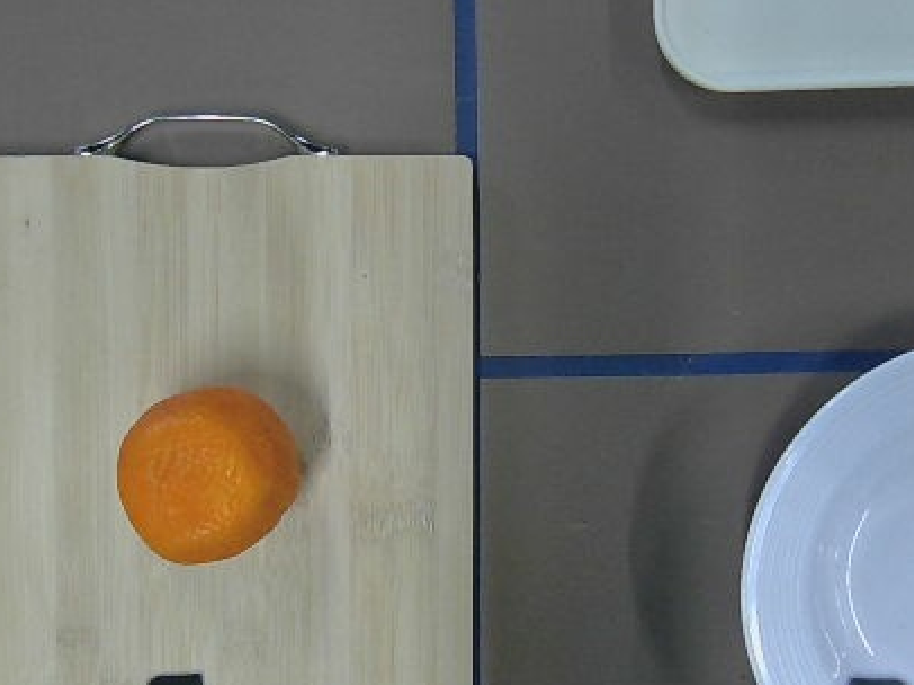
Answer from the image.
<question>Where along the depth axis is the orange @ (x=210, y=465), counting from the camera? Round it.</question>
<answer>41 cm</answer>
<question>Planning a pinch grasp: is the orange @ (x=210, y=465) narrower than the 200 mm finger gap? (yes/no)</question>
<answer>Yes</answer>
